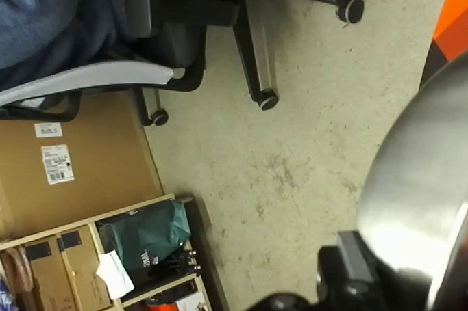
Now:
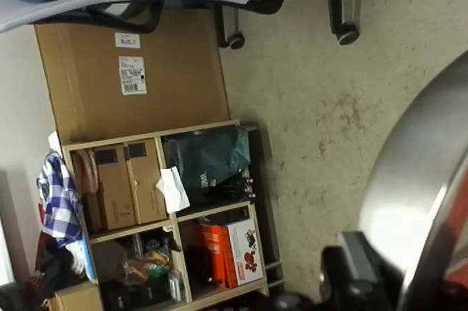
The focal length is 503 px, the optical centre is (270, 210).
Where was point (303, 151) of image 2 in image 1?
[242, 216]
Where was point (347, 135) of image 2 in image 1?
[282, 195]
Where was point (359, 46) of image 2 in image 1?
[280, 109]
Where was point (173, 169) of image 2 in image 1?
[112, 253]
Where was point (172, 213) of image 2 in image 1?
[116, 299]
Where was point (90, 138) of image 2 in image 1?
[19, 234]
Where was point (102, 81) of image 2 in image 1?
[26, 175]
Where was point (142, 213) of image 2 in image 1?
[84, 304]
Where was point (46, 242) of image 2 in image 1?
out of view
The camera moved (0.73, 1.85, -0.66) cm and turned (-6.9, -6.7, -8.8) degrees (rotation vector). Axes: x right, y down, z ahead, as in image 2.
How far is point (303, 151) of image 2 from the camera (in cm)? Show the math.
Same point in image 1: (242, 216)
Lens distortion: small
With the camera's turn undone = (242, 216) rotated by (6.9, 6.7, 8.8) degrees = (305, 156)
Disparity in y = 156 - 151 = 5 px, too small to triangulate
Estimated depth ≈ 220.3 cm
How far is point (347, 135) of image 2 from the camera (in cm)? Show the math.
Same point in image 1: (282, 195)
Lens distortion: small
With the camera's turn undone = (282, 195) rotated by (6.9, 6.7, 8.8) degrees = (349, 140)
Disparity in y = 140 - 135 = 5 px, too small to triangulate
Estimated depth ≈ 192.2 cm
